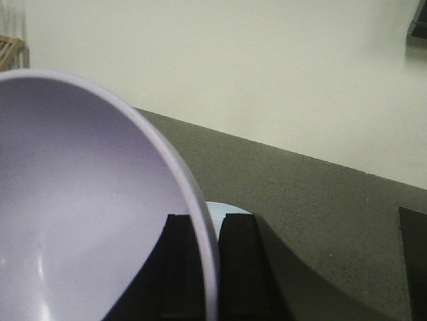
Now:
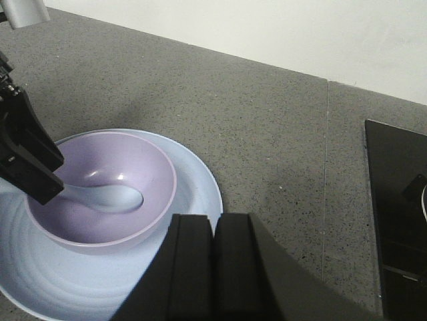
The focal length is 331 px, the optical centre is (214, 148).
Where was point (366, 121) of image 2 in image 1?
[400, 208]
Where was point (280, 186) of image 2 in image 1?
[330, 254]
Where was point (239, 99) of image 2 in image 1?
[294, 185]
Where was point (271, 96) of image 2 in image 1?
[320, 183]
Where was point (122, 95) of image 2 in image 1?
[206, 178]
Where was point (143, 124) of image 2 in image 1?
[222, 199]
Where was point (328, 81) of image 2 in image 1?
[366, 173]
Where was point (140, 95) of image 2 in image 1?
[219, 179]
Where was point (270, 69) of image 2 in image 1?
[317, 162]
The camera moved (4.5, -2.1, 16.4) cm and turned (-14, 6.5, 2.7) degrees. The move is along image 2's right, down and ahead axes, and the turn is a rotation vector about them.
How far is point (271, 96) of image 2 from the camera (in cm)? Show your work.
Match in image 1: (320, 183)
Lens distortion: small
Corrected for the turn = (320, 183) rotated by (14, -6.5, -2.7) degrees = (280, 98)
Disparity in x = 280 - 271 = 9 px, too small to triangulate
Depth ≈ 55.1 cm
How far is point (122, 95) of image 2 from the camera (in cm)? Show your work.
Match in image 1: (206, 178)
Lens distortion: small
Corrected for the turn = (206, 178) rotated by (14, -6.5, -2.7) degrees = (167, 98)
Disparity in x = 167 - 122 = 45 px
Pixels from centre = 167 - 214 = -47 px
Depth = (focal length × move right - pixels from centre × move ahead) / disparity = (331 × 4.5 - (-47) × 16.4) / 45 = (1489.5 - (-770.8)) / 45 = 2260.3 / 45 = 50.2 cm
